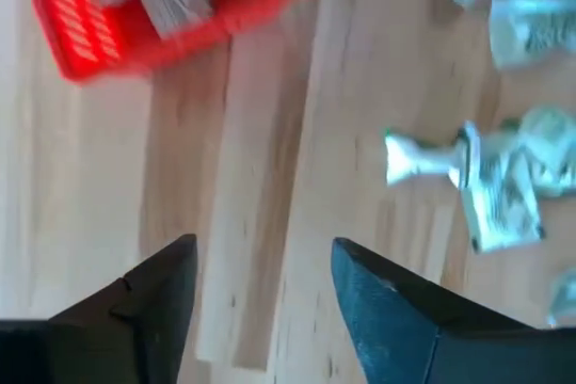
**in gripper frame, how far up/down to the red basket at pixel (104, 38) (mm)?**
70 up

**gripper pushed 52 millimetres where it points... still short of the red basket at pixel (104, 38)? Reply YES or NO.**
YES.

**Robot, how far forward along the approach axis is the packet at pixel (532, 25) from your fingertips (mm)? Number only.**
95

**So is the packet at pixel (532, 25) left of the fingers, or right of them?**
right

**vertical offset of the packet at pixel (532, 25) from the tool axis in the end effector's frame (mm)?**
77 up

